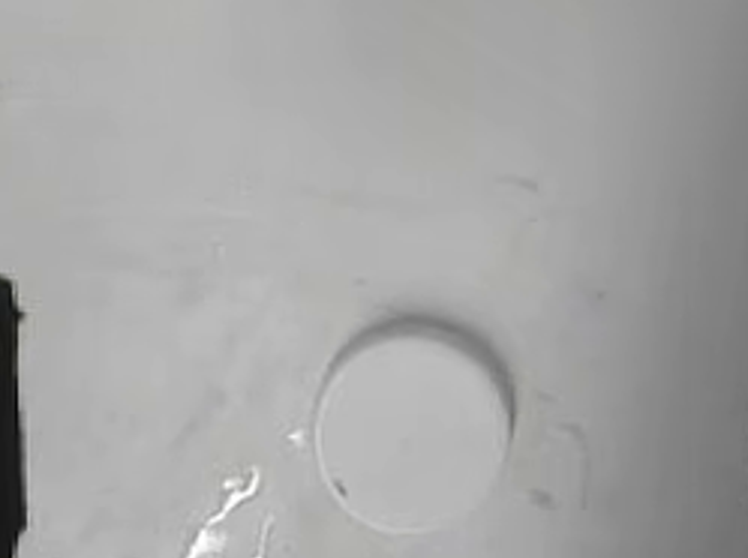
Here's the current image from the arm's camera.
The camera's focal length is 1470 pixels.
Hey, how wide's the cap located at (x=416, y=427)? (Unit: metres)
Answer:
~0.039 metres
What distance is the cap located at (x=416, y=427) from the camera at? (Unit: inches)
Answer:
~11.5 inches
